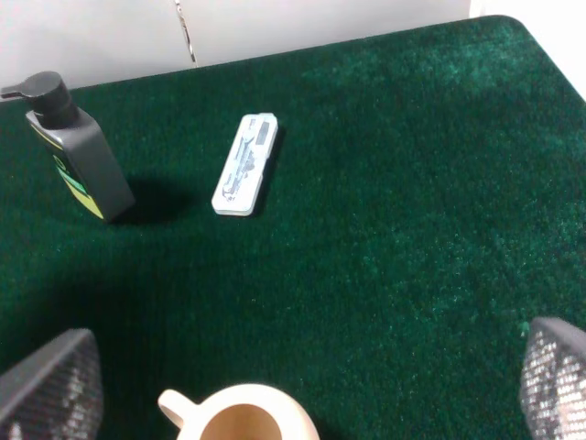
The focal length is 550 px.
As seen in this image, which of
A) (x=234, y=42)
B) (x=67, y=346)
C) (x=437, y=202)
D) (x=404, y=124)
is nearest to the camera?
(x=67, y=346)

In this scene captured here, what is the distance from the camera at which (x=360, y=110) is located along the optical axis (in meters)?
0.58

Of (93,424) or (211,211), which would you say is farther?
(211,211)

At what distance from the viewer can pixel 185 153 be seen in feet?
1.84

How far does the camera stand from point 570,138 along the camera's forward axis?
51.1 cm

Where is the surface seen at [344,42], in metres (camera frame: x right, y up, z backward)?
(0.065, 0.220, -0.674)

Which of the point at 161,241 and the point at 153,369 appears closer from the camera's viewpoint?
the point at 153,369

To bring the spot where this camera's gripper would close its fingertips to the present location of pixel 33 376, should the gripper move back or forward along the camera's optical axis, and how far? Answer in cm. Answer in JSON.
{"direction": "back", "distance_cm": 2.9}

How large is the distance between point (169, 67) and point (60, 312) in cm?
37.0

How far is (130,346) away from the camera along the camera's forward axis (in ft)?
1.36

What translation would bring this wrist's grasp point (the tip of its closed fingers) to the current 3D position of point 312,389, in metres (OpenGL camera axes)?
(0.010, -0.082, -0.258)

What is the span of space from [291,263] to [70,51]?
16.55 inches

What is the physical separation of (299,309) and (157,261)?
13.2 cm

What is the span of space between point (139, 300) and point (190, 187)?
13.0 cm

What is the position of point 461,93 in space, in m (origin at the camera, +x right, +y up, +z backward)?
(0.177, 0.134, -0.576)

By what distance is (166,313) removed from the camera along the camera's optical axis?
431mm

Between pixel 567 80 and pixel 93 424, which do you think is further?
pixel 567 80

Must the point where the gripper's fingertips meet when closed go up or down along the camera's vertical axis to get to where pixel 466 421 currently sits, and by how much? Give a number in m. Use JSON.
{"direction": "down", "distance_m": 0.095}

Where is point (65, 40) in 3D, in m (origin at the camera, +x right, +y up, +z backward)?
(-0.267, 0.216, -0.661)

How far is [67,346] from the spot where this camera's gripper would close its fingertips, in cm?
5.0

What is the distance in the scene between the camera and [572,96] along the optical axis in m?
0.55

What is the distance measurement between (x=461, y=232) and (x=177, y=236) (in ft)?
0.79

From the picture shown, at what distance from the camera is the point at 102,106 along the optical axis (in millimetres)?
634

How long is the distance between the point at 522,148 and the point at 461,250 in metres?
0.14

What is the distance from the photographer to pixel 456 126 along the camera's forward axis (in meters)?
0.54

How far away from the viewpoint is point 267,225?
0.48m

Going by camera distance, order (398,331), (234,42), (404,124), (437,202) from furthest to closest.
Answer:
(234,42)
(404,124)
(437,202)
(398,331)
